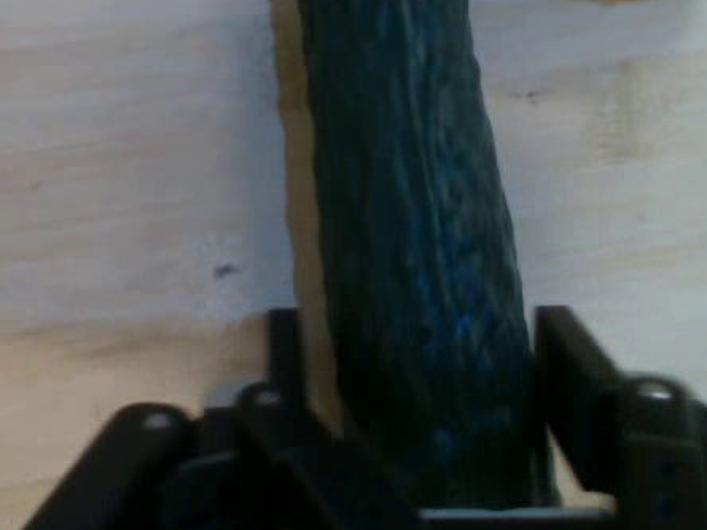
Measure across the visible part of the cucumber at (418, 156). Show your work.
Actual size: about 3.4 cm
Opposite edges: (316, 173), (492, 144)
Apparent size = sqrt((492 - 316)^2 + (173 - 144)^2) = 178 px
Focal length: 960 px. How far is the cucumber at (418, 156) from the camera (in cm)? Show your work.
Distance from the camera = focal length * actual size / apparent size = 960 * 3.4 / 178 = 18.3 cm
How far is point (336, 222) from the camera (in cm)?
18.3
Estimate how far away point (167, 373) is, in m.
0.21
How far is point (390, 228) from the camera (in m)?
0.17
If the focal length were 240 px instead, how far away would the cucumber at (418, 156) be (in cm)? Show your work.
Distance from the camera = focal length * actual size / apparent size = 240 * 3.4 / 178 = 4.6 cm
